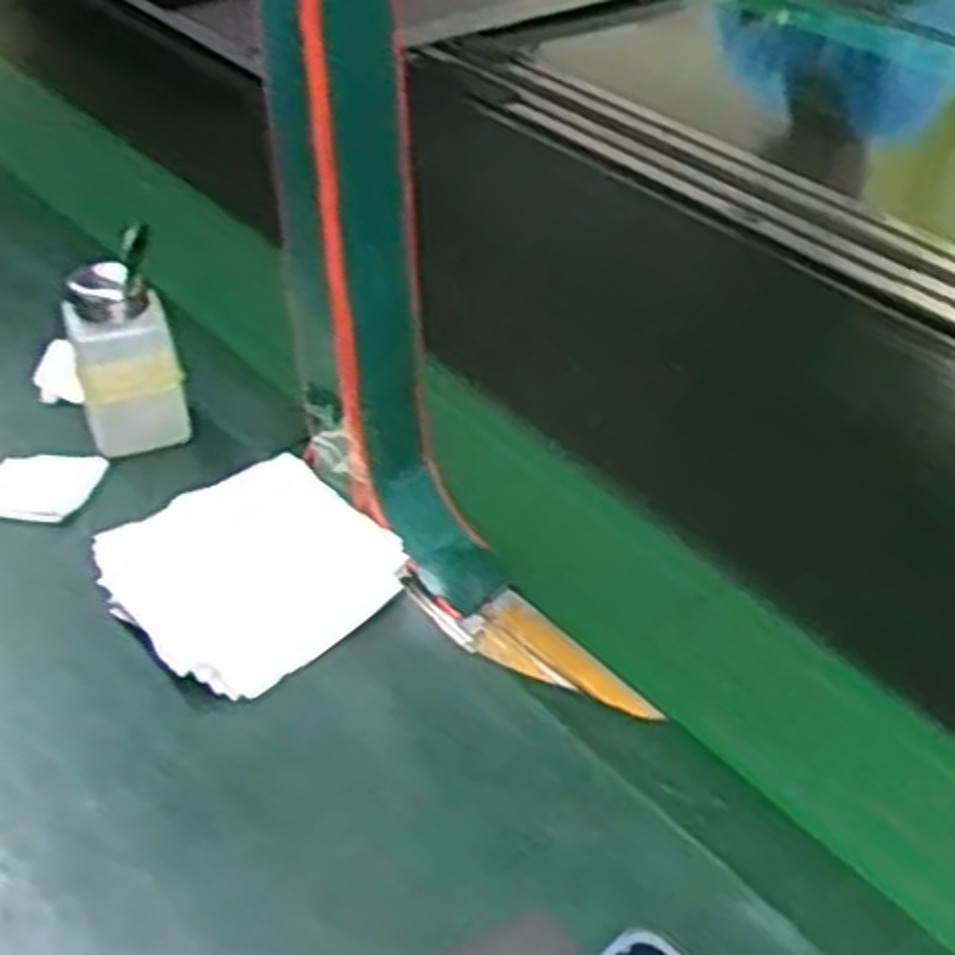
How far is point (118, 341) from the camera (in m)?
0.661
